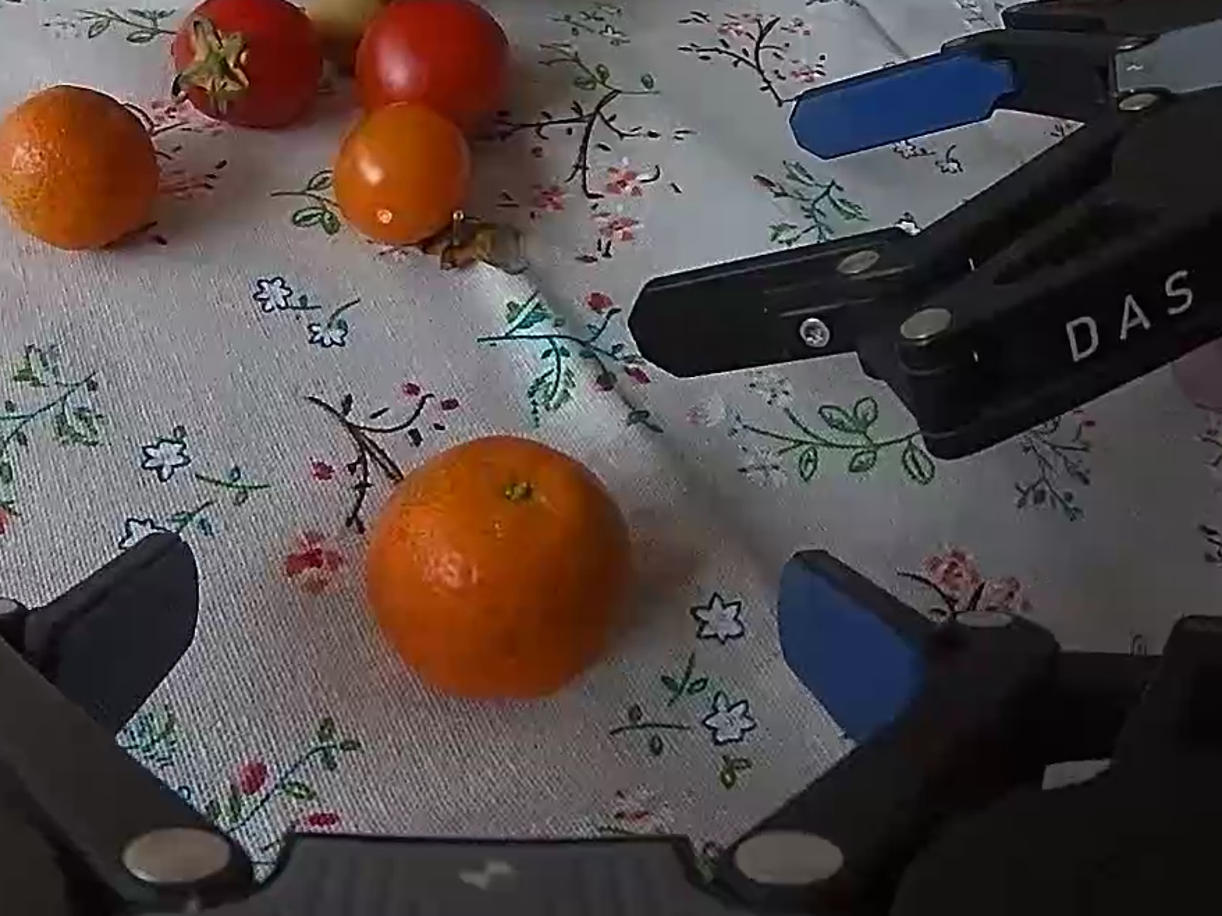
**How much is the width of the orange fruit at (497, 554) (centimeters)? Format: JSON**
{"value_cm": 3.9}

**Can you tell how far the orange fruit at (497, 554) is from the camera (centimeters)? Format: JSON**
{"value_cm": 14.1}

